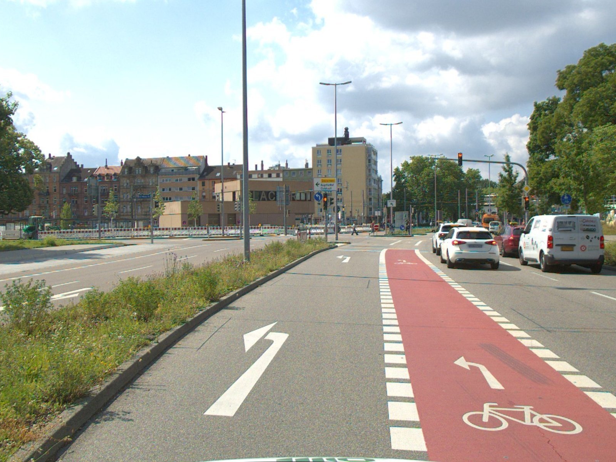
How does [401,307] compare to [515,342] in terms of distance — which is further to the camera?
[401,307]

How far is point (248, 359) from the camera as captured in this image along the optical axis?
23.0 ft

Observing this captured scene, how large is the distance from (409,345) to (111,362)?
12.9ft

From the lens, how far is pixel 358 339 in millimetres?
8490

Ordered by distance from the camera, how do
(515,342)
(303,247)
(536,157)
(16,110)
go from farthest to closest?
(536,157), (16,110), (303,247), (515,342)

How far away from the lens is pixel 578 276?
19.2m

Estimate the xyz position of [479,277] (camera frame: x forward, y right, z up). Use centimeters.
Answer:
(1840, 505, -130)

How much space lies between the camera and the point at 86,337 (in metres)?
7.22

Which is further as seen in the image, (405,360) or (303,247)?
(303,247)

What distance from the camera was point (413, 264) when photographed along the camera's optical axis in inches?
928

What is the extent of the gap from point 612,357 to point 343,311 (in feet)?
15.2

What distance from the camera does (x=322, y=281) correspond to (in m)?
16.8

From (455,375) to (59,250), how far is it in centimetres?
3079

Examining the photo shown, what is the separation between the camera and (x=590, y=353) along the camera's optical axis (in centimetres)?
777

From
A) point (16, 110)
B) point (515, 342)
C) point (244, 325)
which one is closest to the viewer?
point (515, 342)

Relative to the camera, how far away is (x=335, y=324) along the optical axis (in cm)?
965

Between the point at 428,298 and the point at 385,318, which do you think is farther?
the point at 428,298

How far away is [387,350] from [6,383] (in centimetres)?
434

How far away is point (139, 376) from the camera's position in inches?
243

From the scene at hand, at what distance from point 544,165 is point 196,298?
70.5 m

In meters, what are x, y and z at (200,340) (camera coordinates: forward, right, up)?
(8.22, -1.43, -1.38)

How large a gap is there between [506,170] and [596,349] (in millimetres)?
43338

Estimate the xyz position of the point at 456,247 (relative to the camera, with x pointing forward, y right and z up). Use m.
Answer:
(22.21, 5.26, -0.57)
